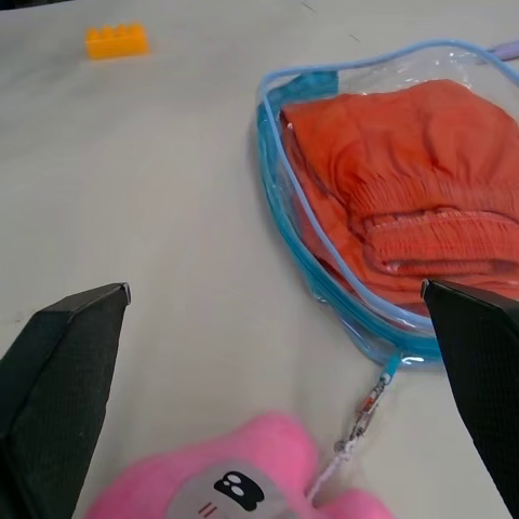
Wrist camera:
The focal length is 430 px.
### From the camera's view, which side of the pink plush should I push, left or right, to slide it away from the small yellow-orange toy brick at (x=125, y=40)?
left

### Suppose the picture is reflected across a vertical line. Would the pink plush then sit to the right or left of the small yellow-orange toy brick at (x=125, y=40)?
left

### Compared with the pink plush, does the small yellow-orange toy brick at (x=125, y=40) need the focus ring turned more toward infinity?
yes

